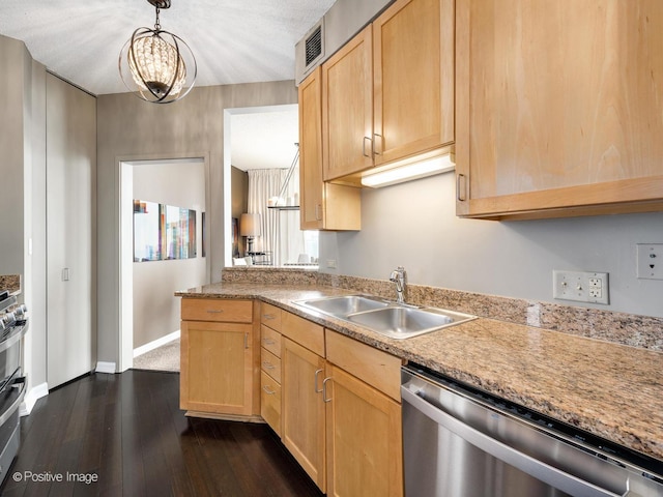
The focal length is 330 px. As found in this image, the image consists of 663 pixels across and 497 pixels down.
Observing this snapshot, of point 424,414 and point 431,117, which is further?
point 431,117

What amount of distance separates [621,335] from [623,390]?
44 cm

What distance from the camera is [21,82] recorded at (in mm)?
2334

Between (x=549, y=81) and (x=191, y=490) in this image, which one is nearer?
(x=549, y=81)

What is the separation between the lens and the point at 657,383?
0.77 meters

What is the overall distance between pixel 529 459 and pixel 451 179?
1221mm

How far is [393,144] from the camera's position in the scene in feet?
4.95

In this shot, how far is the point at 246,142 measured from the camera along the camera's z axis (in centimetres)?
491

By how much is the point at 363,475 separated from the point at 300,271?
1605mm

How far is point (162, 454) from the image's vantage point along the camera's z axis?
6.14 ft

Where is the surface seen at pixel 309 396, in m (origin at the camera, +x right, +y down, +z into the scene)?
(-0.11, 0.72, 1.60)

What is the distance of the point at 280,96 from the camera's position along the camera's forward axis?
2.85 meters

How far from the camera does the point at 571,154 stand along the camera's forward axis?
91 cm

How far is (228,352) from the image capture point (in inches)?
84.1

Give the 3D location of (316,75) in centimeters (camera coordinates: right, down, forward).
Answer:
(-10, -110, 206)

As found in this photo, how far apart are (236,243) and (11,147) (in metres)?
4.15

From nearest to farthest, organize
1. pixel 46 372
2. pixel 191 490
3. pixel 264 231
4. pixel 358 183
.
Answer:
pixel 191 490, pixel 358 183, pixel 46 372, pixel 264 231

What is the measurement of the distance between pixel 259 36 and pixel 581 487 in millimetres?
2745

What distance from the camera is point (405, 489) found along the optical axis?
1.05m

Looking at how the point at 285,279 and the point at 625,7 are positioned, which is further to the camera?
the point at 285,279

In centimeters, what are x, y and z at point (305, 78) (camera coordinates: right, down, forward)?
(-18, -117, 223)

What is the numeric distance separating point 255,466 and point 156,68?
7.10 ft

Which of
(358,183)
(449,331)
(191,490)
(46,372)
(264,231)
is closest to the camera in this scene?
(449,331)
